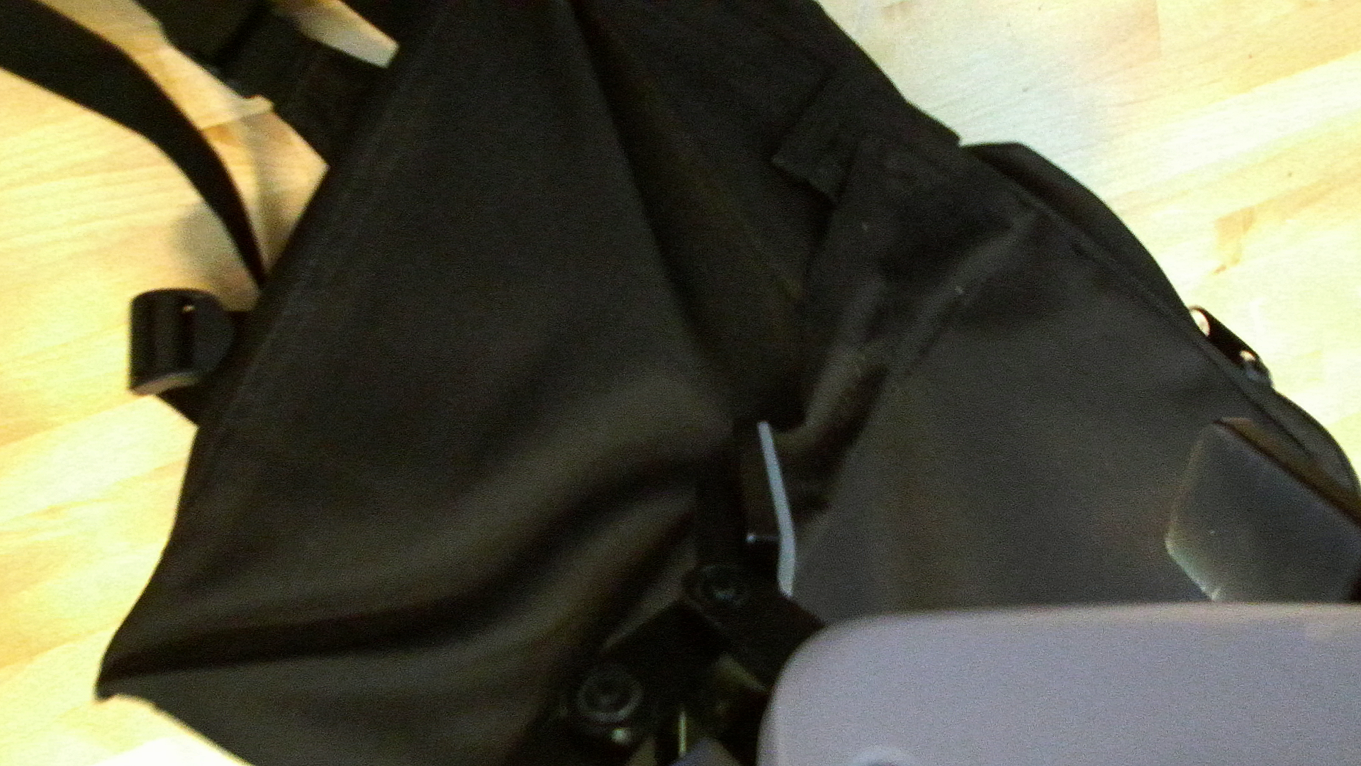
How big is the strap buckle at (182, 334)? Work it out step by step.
True size ~ 3.5 cm
Opposite edges: (182, 289), (182, 387)
Size in the image = 387 - 289 = 98 px
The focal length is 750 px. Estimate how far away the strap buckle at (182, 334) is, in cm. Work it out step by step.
Depth = focal length * true size / size in the image = 750 * 3.5 / 98 = 26.8 cm
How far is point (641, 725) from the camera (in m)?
0.09
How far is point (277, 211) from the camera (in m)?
0.29
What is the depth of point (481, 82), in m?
0.29
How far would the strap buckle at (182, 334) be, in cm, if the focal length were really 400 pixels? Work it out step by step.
Depth = focal length * true size / size in the image = 400 * 3.5 / 98 = 14.3 cm
